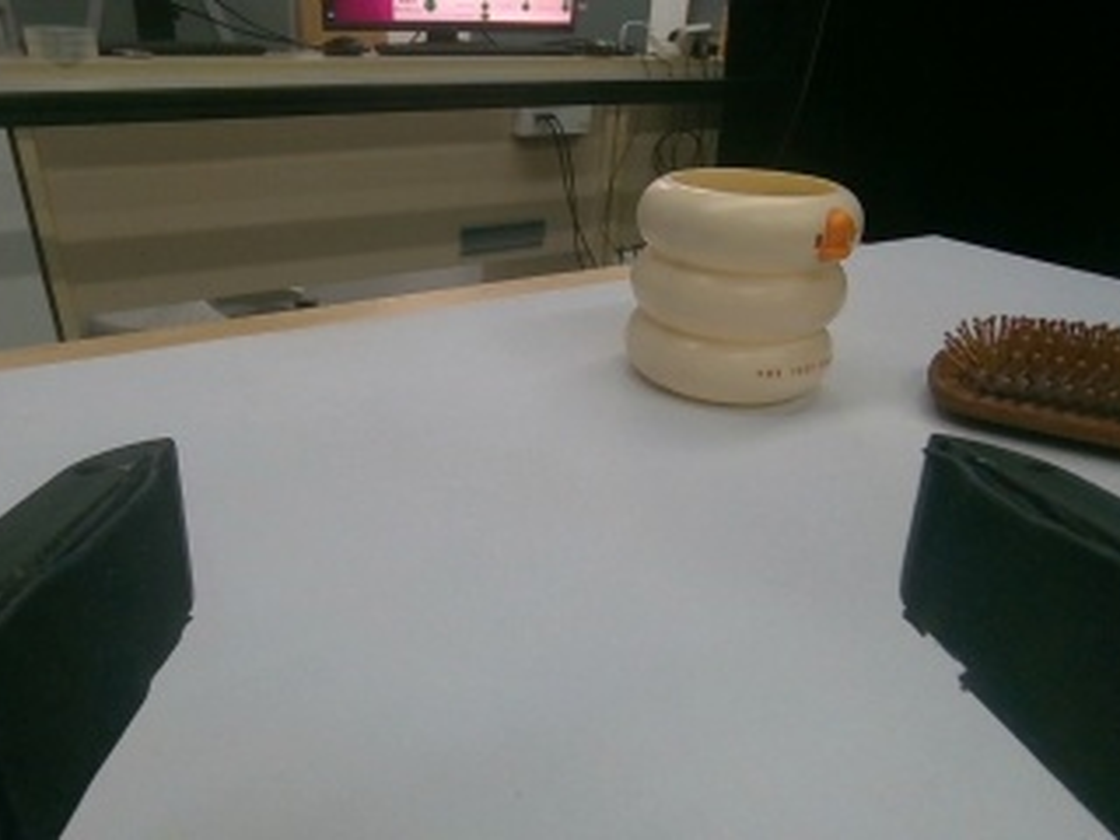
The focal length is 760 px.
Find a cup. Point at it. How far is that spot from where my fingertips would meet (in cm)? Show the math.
Where the fingertips would meet: pixel (528, 470), depth ≈ 11.4 cm
Cup: pixel (743, 285), depth ≈ 34.1 cm
Forward = object depth − fingertip depth = 34.1 − 11.4 = 22.7 cm
Right of the fingertips ≈ 11.6 cm
Down from the fingertips ≈ -6.8 cm
Straight-line distance = √(forward² + right² + down²) = √(22.7² + 11.6² + (-6.8)²) = 26.4 cm
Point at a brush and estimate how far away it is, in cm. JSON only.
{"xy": [1069, 383], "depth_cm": 34.4}
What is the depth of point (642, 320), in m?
0.384
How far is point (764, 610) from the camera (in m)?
0.239
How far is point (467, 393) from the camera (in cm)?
38.4
